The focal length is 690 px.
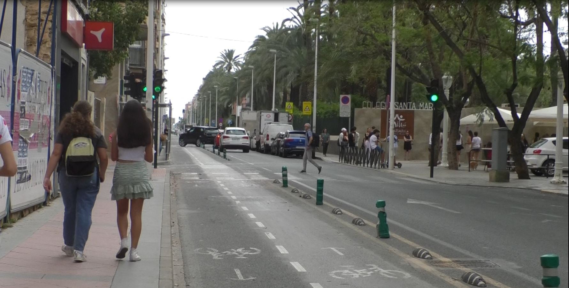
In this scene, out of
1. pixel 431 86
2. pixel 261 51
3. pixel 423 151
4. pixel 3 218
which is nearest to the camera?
pixel 3 218

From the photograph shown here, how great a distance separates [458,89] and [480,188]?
10364 millimetres

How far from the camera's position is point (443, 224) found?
11922mm

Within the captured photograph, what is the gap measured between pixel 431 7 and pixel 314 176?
765 cm

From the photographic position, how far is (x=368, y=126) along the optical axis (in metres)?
41.7

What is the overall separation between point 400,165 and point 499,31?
339 inches

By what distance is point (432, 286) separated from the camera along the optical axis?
279 inches

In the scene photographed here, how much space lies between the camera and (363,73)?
3450 cm

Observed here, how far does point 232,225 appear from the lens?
1148 centimetres

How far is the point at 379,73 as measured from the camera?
116 feet

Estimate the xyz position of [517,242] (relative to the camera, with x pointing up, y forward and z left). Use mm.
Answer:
(-1453, 10070, -3423)

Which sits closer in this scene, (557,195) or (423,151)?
(557,195)

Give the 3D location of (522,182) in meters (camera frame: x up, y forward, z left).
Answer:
(-1.26, 22.48, -7.82)

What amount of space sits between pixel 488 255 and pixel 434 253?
2.25 ft

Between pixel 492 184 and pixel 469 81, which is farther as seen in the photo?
pixel 469 81

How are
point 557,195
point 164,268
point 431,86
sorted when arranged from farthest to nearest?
point 431,86
point 557,195
point 164,268

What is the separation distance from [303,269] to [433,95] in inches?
679

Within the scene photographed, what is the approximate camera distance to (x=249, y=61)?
65000mm

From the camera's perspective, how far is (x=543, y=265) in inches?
200

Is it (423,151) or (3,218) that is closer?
(3,218)

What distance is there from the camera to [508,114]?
3061 centimetres

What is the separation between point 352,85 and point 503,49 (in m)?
26.8

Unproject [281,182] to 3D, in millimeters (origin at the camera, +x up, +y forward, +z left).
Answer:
(-1142, 20156, 94)
